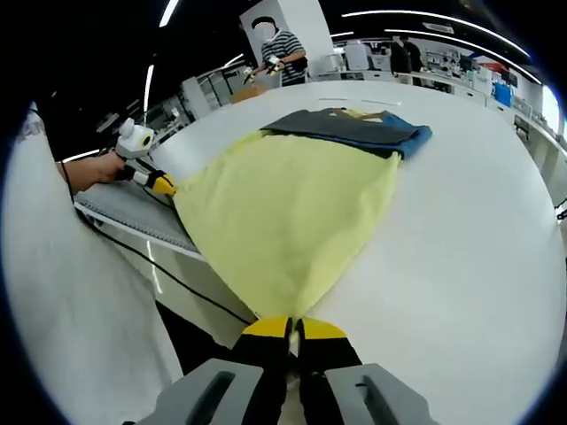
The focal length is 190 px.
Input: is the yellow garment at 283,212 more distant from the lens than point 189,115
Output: No.
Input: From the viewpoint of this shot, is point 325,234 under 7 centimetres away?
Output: No.
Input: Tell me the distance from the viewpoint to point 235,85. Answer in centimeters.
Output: 401.3 centimetres.
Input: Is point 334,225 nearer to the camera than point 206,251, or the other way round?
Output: Point 334,225.
